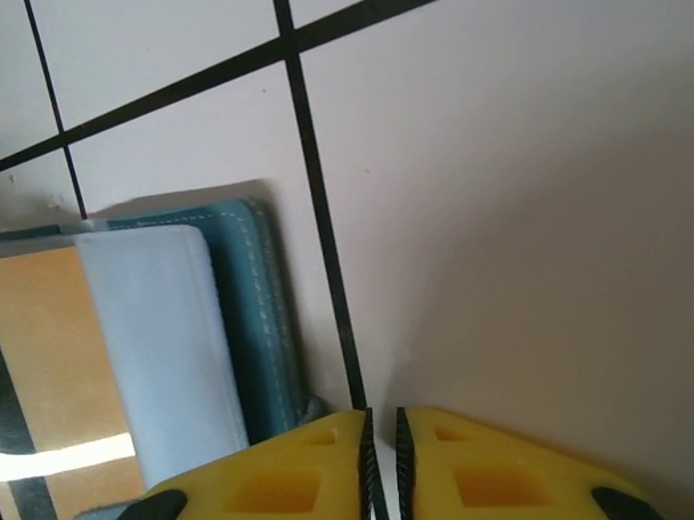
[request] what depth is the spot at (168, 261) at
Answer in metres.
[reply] 0.110 metres
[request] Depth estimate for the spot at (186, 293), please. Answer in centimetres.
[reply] 10.9 centimetres
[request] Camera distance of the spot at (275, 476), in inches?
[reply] 2.9 inches
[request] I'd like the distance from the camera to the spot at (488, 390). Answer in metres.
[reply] 0.080 metres
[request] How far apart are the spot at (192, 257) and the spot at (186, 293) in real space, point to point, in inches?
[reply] 0.3 inches
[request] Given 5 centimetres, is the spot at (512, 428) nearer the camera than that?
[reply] no
